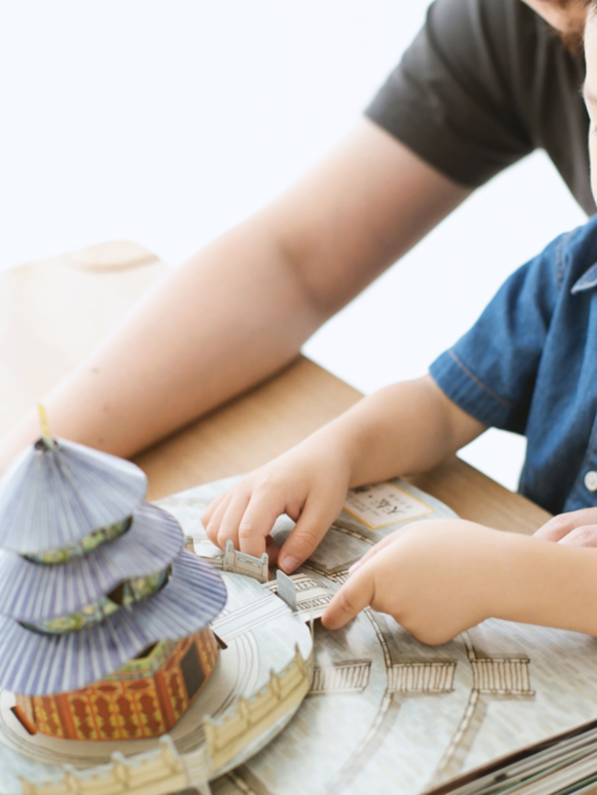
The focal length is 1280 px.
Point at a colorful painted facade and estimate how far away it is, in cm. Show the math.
Location: (128, 696)
Edges: (30, 733), (216, 660)
Apparent size = sqrt((216 - 30)^2 + (733 - 660)^2) = 200 px
Actual size: about 11.0 cm
Depth = focal length * actual size / apparent size = 1280 * 11.0 / 200 = 70.4 cm
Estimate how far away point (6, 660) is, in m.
0.672
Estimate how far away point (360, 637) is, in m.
0.788
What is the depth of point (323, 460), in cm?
89.9
